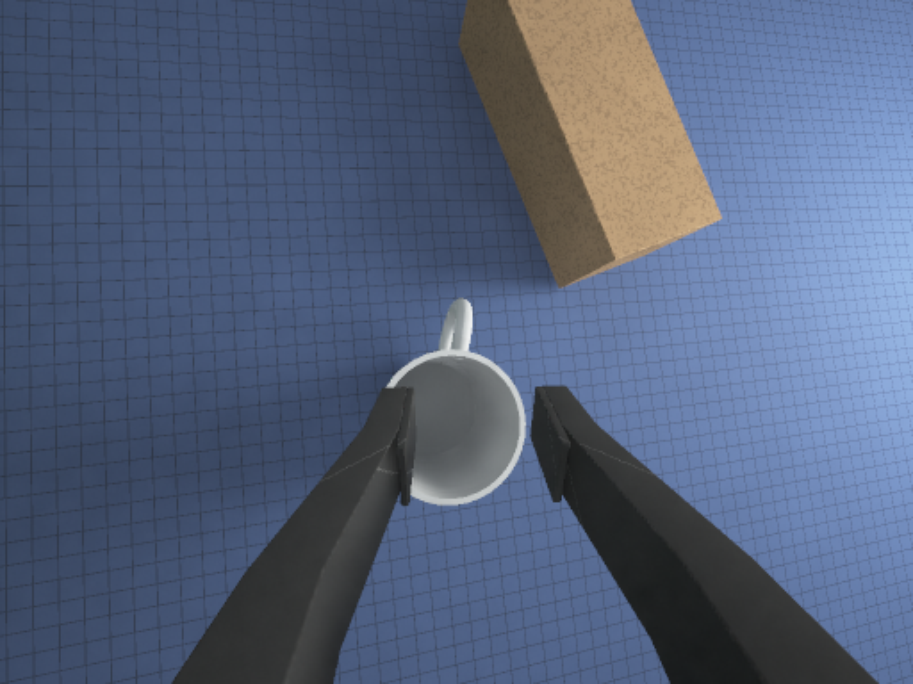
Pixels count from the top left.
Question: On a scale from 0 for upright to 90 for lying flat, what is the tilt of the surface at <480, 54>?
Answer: 0 degrees

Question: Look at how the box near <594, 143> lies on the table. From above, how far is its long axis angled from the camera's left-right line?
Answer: 68 degrees

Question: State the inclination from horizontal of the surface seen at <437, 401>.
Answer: 0 degrees

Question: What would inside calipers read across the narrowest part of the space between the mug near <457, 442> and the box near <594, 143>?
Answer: 10 cm

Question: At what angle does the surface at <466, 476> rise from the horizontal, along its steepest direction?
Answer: 90 degrees

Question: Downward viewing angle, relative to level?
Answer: 79 degrees

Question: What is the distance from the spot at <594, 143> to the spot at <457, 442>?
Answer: 23 cm

